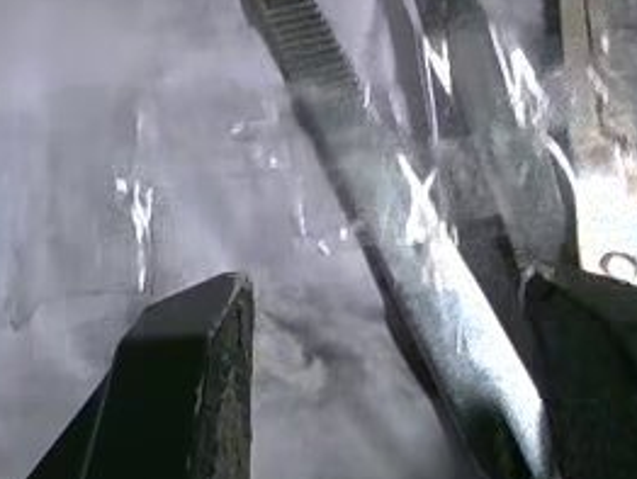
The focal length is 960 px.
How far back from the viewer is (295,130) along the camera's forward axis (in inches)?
5.62

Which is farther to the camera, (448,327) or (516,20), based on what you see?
(516,20)

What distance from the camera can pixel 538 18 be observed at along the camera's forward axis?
0.152 metres

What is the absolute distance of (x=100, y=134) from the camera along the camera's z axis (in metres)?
0.145

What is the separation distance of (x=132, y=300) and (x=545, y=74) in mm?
70

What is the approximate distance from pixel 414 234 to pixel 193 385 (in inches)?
2.42

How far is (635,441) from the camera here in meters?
0.072

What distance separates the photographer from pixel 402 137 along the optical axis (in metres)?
0.140

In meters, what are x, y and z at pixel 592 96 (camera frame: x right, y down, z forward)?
(0.041, -0.022, 0.142)

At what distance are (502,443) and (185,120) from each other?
6.8 cm

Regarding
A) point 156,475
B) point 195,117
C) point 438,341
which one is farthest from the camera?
point 195,117

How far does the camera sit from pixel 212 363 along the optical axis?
0.079m

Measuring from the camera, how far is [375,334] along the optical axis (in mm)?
123

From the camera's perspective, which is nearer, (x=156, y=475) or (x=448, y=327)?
(x=156, y=475)

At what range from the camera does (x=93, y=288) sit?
0.425ft

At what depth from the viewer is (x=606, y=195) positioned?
129 millimetres

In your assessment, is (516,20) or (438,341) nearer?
(438,341)

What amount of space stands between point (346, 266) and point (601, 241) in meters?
0.033

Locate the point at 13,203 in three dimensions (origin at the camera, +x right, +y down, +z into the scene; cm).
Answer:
(-4.4, -0.5, 13.9)

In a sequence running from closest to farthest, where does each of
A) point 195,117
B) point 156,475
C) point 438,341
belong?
point 156,475 < point 438,341 < point 195,117

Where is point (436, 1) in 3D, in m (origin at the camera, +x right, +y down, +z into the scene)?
(0.019, -0.039, 0.155)

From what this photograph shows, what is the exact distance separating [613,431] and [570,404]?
0.013 meters

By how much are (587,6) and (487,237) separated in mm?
49
